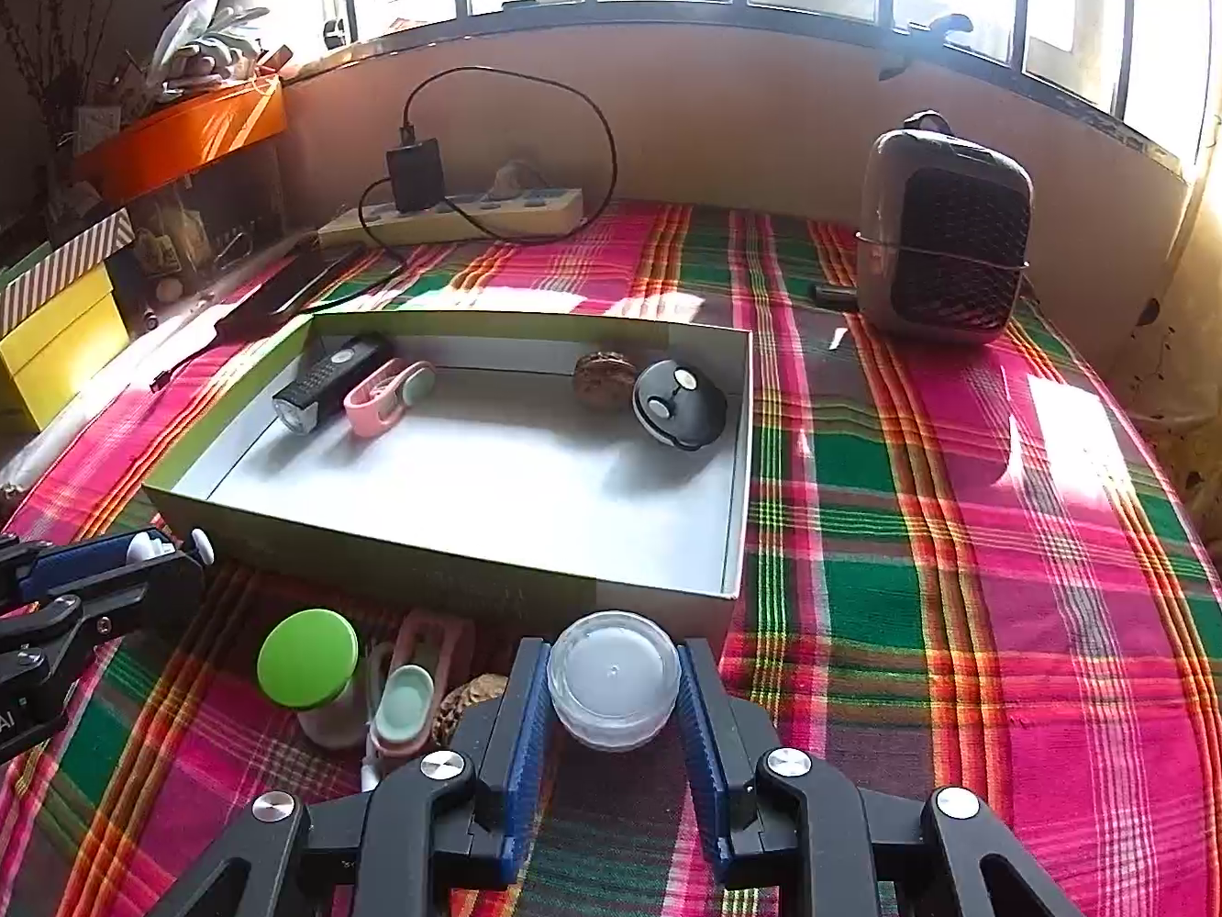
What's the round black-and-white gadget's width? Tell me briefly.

Approximately 4.2 cm.

